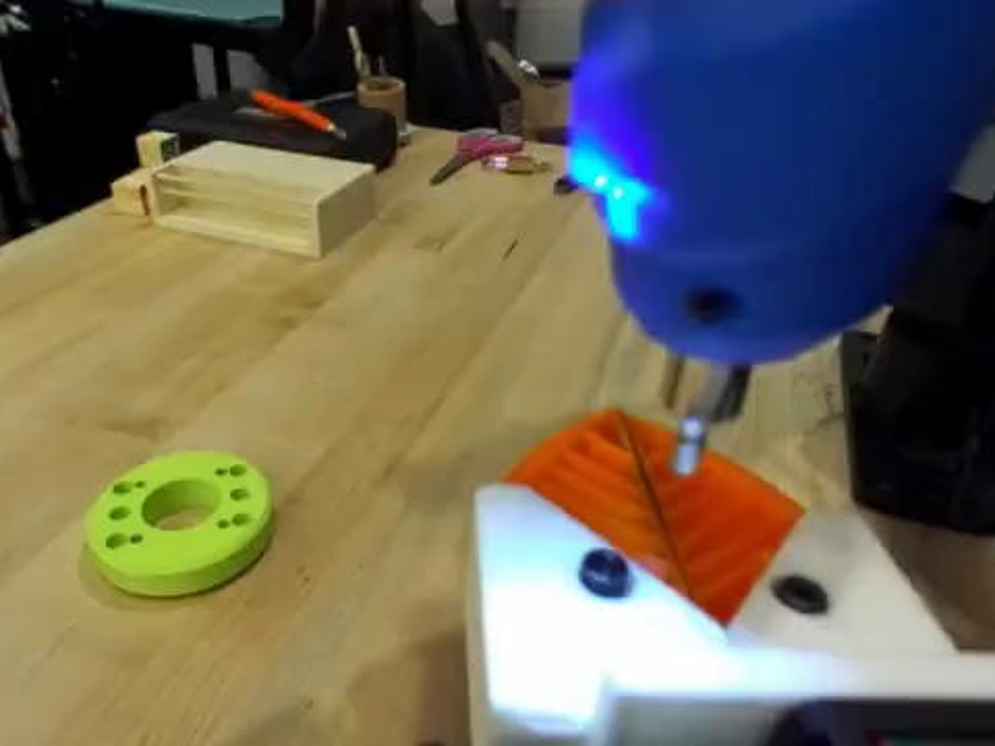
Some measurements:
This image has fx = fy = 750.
[request] The lime-green disc less wide than 41 mm?
[reply] nope
[request] Give me a length estimate for the wooden block at (276,199).
[reply] 210 mm
[request] Is the wooden block at (276,199) nearer to the camera than the lime-green disc, or the other way round?
[reply] the lime-green disc
[request] Estimate the real-world distance between the wooden block at (276,199) and the lime-green disc at (181,519).
[reply] 368 mm
